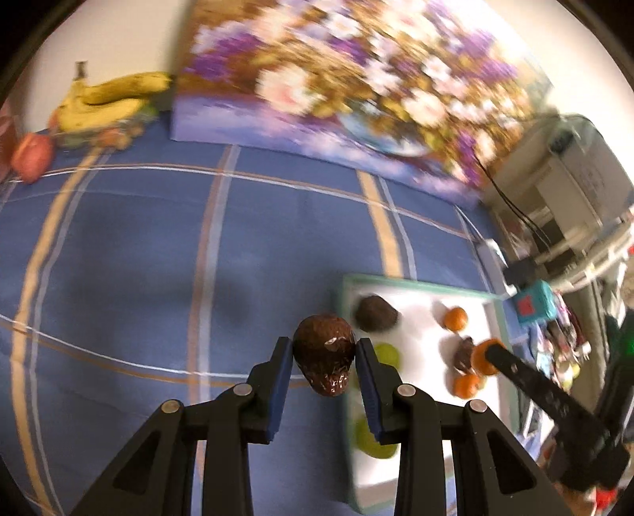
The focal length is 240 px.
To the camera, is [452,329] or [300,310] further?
[452,329]

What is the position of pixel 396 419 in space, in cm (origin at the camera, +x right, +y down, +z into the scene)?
(2.3, 4.3, 6.3)

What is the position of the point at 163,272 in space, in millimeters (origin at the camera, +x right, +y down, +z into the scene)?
(-145, -6, 191)

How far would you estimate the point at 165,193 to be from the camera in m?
0.22

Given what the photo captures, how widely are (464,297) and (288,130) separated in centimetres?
34.1

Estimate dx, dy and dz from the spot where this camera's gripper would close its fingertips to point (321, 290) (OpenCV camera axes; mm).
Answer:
(2, -23, 112)

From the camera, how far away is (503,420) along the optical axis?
9.99 inches

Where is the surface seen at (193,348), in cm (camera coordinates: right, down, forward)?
(-10.6, 5.8, 17.7)

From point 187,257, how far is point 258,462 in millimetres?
195

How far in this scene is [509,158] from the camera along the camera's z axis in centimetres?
41.7

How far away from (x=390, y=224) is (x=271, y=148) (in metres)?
0.20

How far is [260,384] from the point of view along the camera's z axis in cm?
7.7

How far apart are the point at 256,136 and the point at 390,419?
346mm

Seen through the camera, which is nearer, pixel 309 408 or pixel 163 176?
pixel 309 408

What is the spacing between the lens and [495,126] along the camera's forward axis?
0.29 m

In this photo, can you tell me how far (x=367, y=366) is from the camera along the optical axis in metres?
0.09

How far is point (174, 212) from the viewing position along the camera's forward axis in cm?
21.7

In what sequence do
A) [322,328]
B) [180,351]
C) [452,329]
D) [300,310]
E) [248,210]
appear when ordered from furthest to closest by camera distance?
[452,329]
[248,210]
[300,310]
[180,351]
[322,328]

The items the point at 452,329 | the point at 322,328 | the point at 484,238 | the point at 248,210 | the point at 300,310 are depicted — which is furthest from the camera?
the point at 484,238

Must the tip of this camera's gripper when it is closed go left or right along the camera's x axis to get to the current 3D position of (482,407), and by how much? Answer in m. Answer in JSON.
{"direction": "right", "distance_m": 0.052}

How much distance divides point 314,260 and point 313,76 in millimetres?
238

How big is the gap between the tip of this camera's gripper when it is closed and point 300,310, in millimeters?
98

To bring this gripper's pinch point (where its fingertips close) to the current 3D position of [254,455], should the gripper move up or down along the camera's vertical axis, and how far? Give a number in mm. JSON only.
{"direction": "down", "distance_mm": 110}

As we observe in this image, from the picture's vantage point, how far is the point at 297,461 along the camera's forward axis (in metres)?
0.17

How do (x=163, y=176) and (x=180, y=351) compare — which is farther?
(x=163, y=176)

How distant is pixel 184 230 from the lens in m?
0.21

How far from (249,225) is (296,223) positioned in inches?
2.08
